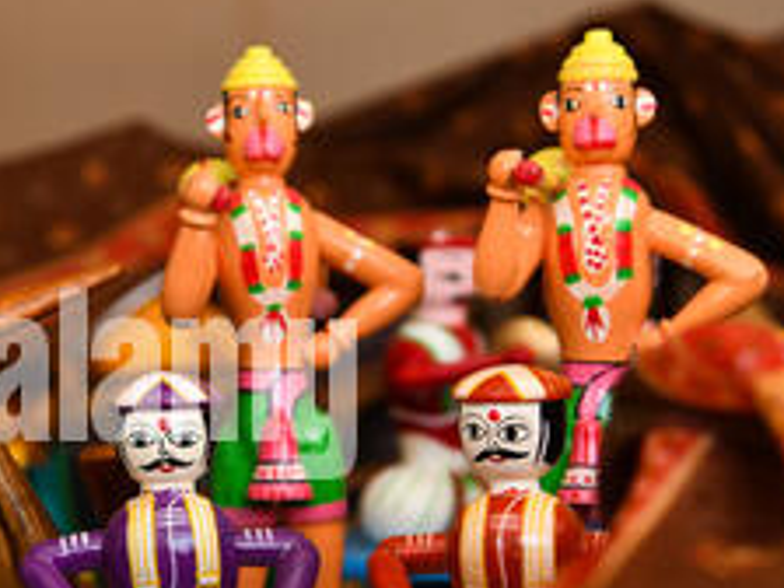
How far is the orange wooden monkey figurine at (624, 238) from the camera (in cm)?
67.9
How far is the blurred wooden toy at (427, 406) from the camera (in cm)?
86.7
